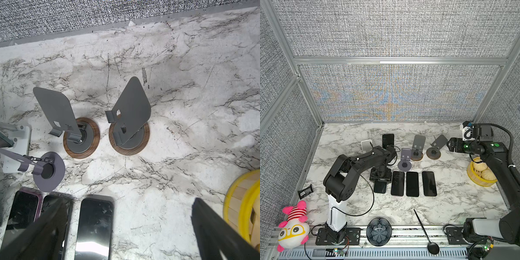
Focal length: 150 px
Input: distance from camera to the white phone stand seen at (23, 139)? (Unit: meters) Number only.
Output: 0.381
Input: does the gripper need to shift left to line up with the white phone stand seen at (23, 139)
True or false?
Output: True.
